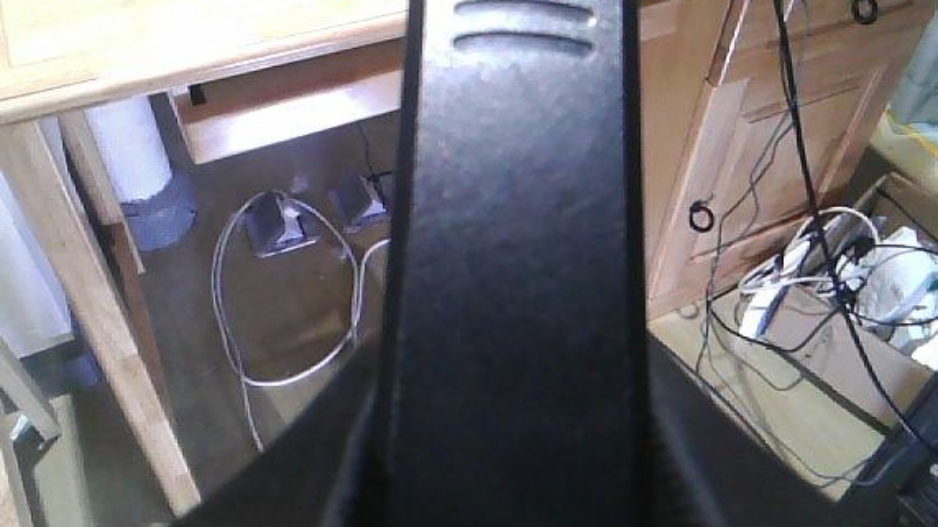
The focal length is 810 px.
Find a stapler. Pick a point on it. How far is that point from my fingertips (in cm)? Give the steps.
Where the fingertips would meet: at (507, 381), depth ≈ 12.0 cm
Stapler: at (516, 199), depth ≈ 10.0 cm
Forward = object depth - fingertip depth = 10.0 - 12.0 = -2.0 cm
Right of the fingertips ≈ 0.1 cm
Down from the fingertips ≈ -2.8 cm
Straight-line distance = sqrt(forward^2 + right^2 + down^2) = sqrt((-2.0)^2 + 0.1^2 + (-2.8)^2) = 3.4 cm
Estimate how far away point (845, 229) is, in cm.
139.9
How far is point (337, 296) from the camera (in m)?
1.370
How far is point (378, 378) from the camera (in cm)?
9.3
